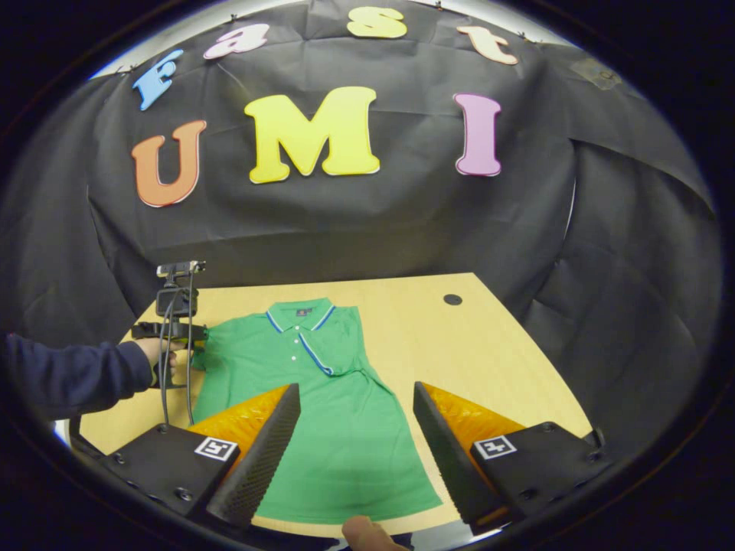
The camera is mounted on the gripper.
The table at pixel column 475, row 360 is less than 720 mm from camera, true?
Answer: Yep
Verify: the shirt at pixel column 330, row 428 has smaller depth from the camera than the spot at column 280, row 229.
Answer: Yep
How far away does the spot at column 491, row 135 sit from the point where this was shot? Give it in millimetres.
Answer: Its depth is about 542 mm.
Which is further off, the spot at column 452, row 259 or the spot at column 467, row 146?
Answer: The spot at column 452, row 259 is further away.
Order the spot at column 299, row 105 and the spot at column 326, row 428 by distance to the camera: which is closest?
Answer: Should be the spot at column 326, row 428.
